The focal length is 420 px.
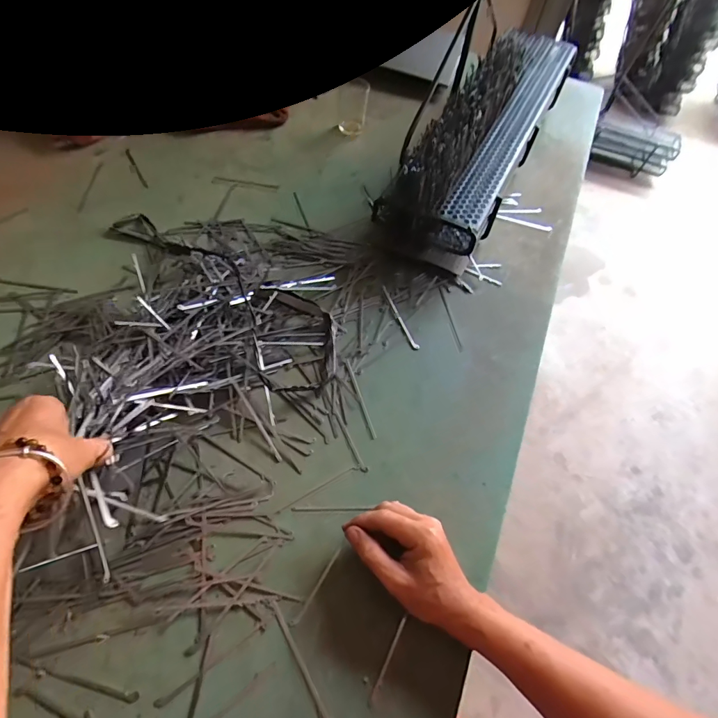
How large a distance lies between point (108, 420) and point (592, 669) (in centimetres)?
44.0

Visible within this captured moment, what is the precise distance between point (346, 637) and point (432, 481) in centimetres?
16.8

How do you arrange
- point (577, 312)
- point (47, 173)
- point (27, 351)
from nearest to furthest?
1. point (27, 351)
2. point (47, 173)
3. point (577, 312)

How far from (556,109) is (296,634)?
1041 millimetres

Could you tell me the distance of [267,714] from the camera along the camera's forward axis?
1.141 feet

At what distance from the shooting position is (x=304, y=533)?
42.3 cm

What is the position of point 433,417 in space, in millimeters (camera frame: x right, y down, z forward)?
(88, 69, 497)

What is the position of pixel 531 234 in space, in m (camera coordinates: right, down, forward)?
(0.282, -0.203, 0.685)

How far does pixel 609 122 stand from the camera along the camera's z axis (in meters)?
1.91

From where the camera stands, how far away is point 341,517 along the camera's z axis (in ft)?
1.42

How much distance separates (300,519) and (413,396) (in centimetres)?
19.1

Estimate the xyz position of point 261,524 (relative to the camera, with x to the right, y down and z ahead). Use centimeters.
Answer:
(-9.7, 16.6, 42.2)

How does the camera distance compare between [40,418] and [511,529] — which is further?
[511,529]

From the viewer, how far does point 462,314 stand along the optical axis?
58.5cm

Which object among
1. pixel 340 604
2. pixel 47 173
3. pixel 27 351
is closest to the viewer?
pixel 340 604

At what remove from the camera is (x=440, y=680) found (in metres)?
0.37

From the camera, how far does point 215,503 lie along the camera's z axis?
0.43 metres

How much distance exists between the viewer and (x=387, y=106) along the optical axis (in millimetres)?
860

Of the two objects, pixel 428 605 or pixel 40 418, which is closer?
pixel 40 418

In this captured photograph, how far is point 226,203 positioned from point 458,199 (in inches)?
14.23

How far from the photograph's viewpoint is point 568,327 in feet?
4.38

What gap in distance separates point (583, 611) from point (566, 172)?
958 millimetres

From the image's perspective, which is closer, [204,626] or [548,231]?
[204,626]
